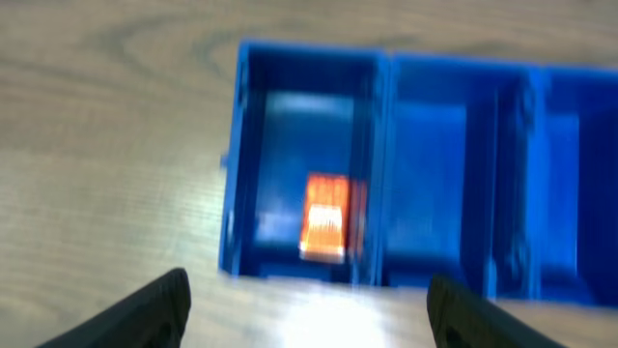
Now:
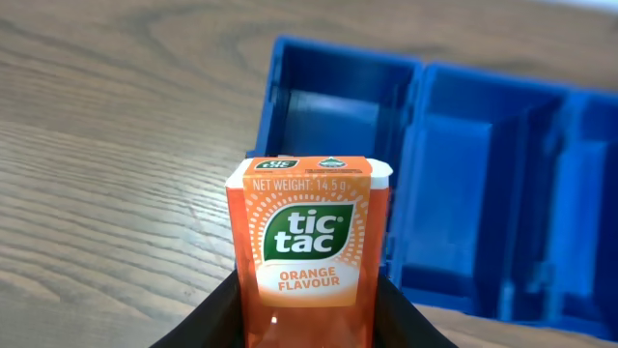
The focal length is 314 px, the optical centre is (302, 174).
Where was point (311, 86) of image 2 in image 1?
[284, 87]
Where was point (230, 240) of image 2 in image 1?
[218, 245]
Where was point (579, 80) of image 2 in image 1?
[548, 57]
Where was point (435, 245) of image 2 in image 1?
[420, 231]
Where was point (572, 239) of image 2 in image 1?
[554, 213]
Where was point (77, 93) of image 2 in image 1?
[58, 114]
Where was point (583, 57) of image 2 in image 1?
[550, 34]
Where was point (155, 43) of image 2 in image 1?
[130, 58]
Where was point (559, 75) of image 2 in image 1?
[528, 54]
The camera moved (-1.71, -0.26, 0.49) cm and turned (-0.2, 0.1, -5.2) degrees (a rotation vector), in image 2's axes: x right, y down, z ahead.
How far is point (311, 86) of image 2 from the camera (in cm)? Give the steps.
Match in image 1: (284, 87)
Lens distortion: small
Without the rotation = (284, 87) rotated by (0.2, -0.1, 5.2) degrees = (291, 85)
Parallax in x = 291 - 311 = -20 px
Pixels from centre = 291 - 302 = -11 px
Depth = (focal length · move right - pixels from centre · move ahead) / parallax = (314 · (-1.71) - (-11) · 0.49) / (-20) = (-536.94 - (-5.39)) / (-20) = -531.55 / (-20) = 26.6 cm
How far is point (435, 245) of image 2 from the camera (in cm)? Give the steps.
Match in image 1: (420, 231)
Lens distortion: small
Without the rotation = (420, 231) rotated by (0.2, -0.1, 5.2) degrees = (414, 240)
Parallax in x = 414 - 435 = -21 px
Pixels from centre = 414 - 302 = 112 px
Depth = (focal length · move right - pixels from centre · move ahead) / parallax = (314 · (-1.71) - 112 · 0.49) / (-21) = (-536.94 - 54.88) / (-21) = -591.82 / (-21) = 28.2 cm
